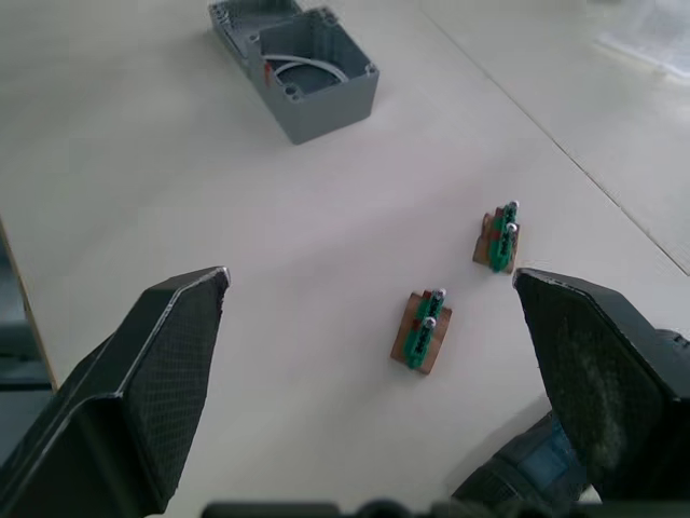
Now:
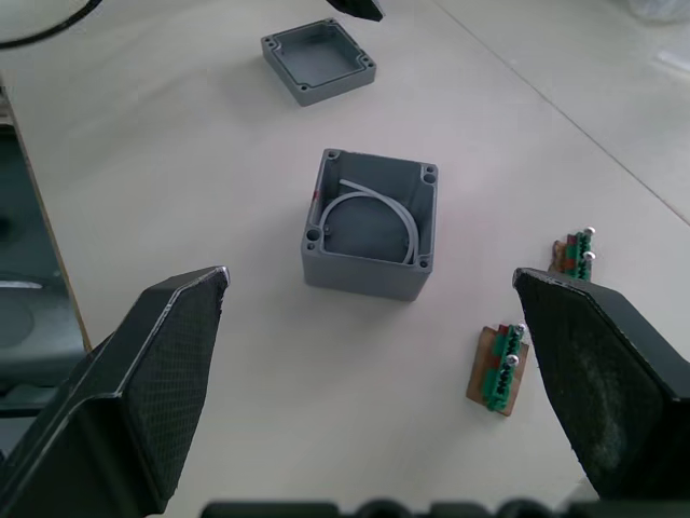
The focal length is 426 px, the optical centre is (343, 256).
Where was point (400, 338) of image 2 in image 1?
[331, 303]
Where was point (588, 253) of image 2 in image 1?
[510, 224]
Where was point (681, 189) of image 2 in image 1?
[607, 166]
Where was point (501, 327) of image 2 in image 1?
[426, 293]
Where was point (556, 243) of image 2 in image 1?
[486, 216]
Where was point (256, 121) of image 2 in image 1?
[203, 95]
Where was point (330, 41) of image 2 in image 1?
[280, 14]
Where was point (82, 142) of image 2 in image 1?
[27, 114]
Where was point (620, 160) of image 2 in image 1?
[553, 137]
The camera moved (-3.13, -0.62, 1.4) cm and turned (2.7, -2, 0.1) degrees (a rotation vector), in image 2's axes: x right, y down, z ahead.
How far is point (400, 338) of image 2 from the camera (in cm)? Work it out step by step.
In image 1: (331, 303)
Lens distortion: small
With the camera's turn undone = (331, 303) rotated by (-2.7, 2, -0.1) degrees = (346, 323)
Disparity in x = 346 - 400 = -54 px
Pixels from centre = 346 - 343 = 3 px
Depth = (focal length · move right - pixels from centre · move ahead) / disparity = (426 · (-3.13) - 3 · 1.4) / (-54) = (-1333.38 - 4.2) / (-54) = -1337.58 / (-54) = 24.8 cm
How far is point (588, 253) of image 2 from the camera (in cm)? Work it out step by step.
In image 1: (510, 224)
Lens distortion: small
With the camera's turn undone = (510, 224) rotated by (-2.7, 2, -0.1) degrees = (527, 244)
Disparity in x = 527 - 588 = -61 px
Pixels from centre = 527 - 343 = 184 px
Depth = (focal length · move right - pixels from centre · move ahead) / disparity = (426 · (-3.13) - 184 · 1.4) / (-61) = (-1333.38 - 257.6) / (-61) = -1590.98 / (-61) = 26.1 cm
